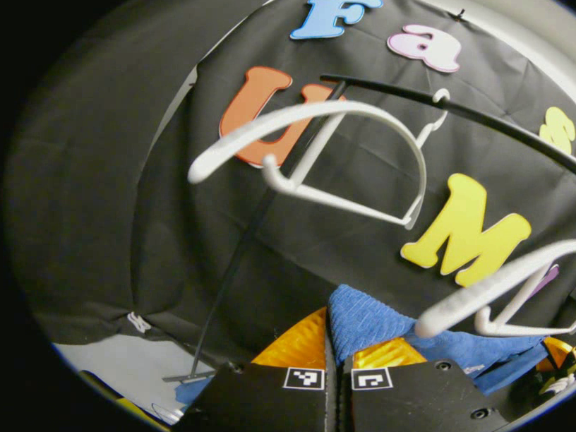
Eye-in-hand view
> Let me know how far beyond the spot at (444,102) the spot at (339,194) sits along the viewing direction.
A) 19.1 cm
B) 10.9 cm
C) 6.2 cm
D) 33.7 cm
D
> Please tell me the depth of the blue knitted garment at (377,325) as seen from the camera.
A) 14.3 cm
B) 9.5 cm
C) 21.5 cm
B
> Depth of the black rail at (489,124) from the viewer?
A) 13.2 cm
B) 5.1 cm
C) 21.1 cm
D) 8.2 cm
A
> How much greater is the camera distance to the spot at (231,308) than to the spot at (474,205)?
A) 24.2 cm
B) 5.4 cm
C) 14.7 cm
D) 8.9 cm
A
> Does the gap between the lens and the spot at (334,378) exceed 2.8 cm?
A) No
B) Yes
B
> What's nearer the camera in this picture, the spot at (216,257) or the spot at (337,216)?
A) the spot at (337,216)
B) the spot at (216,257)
A
